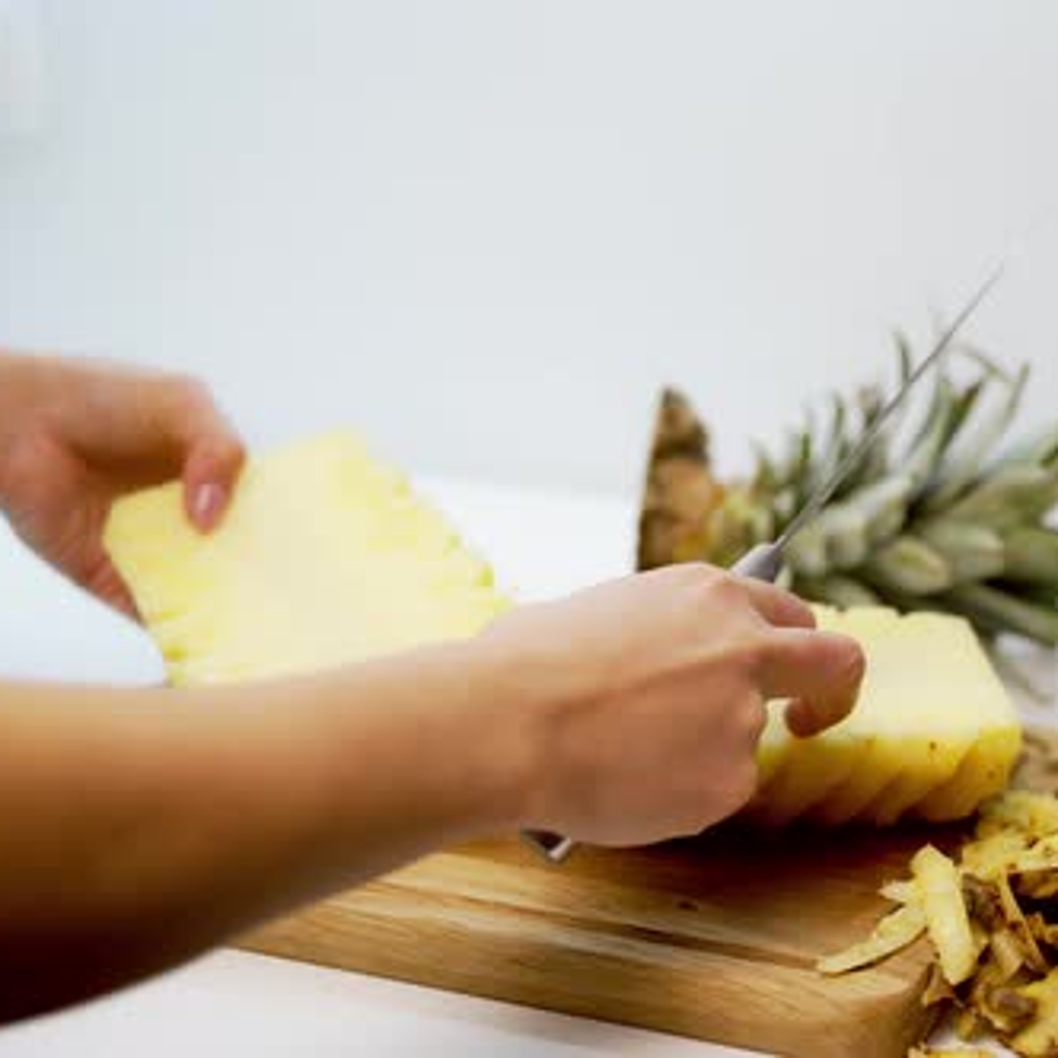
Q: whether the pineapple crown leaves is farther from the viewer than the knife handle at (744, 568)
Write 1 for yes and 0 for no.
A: 1
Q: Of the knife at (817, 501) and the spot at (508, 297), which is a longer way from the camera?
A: spot at (508, 297)
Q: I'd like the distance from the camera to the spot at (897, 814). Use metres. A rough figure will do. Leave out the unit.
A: 1.0
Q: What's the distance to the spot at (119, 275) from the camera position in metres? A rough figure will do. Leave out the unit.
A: 1.5
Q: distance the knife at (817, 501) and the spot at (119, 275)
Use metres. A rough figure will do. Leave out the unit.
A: 0.6
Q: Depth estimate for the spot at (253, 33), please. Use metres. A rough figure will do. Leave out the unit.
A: 1.5
